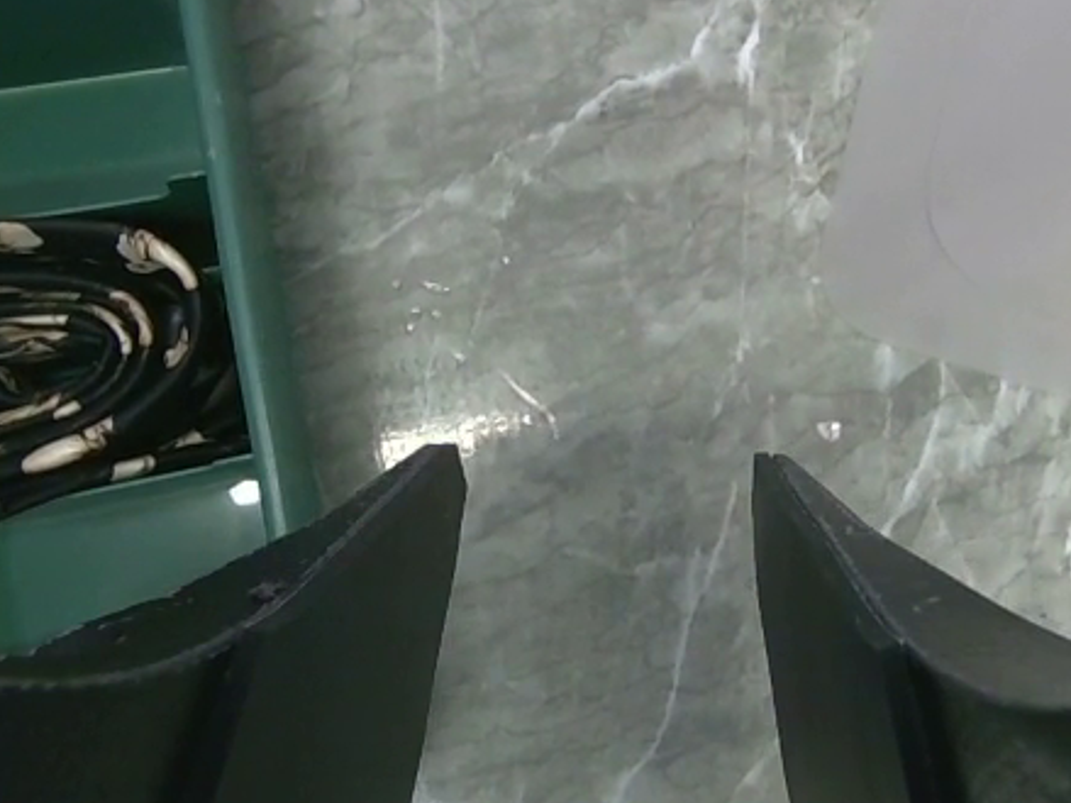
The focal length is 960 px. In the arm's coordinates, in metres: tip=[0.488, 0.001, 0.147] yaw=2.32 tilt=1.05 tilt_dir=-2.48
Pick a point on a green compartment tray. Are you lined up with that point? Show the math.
Green compartment tray: at (47, 81)
Spot straight below the gripper: (559, 492)
Error right in the image ≈ -0.147 m
Error up in the image ≈ 0.111 m
Image right, in the arm's axes = (cos(yaw), sin(yaw)) = (cos(2.32), sin(2.32)) = (-0.681, 0.732)
Image up, in the arm's axes = (-sin(yaw), cos(yaw)) = (-0.732, -0.681)
Move = error right × image right + error up × image up = -0.147 × (-0.681, 0.732) + 0.111 × (-0.732, -0.681) = (0.019, -0.183) m
Target = tip + move = (0.488, 0.001) + (0.019, -0.183) = (0.507, -0.182) m
Length of the move = √(0.019² + (-0.183)²) = 0.184 m
Lined up (within 0.02 m)? 0.184 ≥ 0.02, so no
